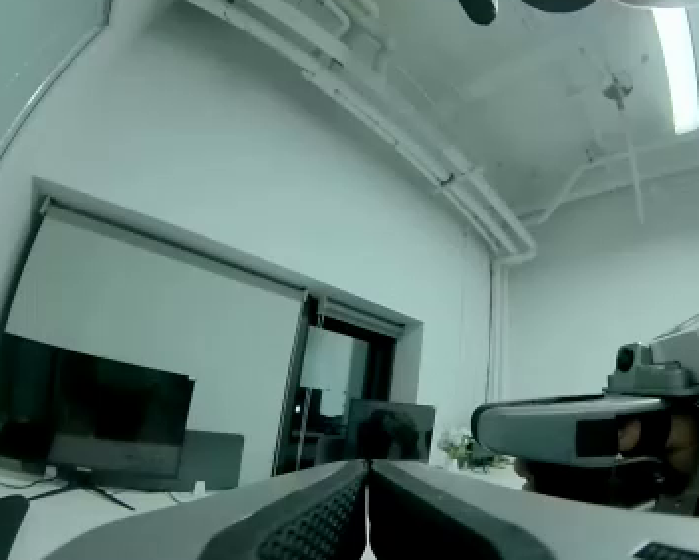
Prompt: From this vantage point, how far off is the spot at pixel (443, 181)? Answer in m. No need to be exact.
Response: ~2.3 metres

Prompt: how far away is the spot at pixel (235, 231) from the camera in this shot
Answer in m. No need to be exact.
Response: ~1.4 metres

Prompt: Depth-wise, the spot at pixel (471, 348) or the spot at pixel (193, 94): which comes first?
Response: the spot at pixel (193, 94)

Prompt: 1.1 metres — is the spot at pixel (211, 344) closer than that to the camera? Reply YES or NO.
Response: NO

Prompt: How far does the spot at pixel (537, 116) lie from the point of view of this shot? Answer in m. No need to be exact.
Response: ~2.4 metres

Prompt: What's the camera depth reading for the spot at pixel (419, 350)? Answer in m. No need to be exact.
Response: ~2.1 metres

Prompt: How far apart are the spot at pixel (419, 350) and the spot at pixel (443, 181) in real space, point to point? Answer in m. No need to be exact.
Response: ~1.3 metres

